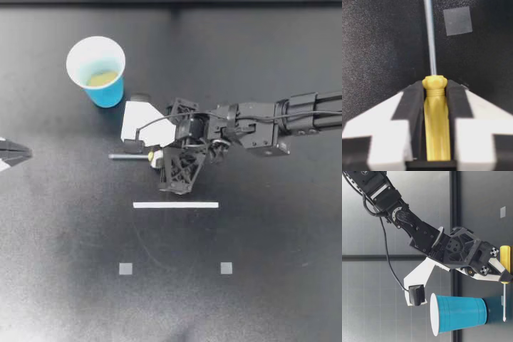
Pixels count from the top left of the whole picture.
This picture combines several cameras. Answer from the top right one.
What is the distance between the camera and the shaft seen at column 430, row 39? around 5.9 inches
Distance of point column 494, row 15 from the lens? around 6.4 inches
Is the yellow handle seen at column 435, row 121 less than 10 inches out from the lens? yes
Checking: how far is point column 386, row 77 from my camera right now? around 6.4 inches
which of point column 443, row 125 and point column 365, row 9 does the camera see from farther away point column 365, row 9
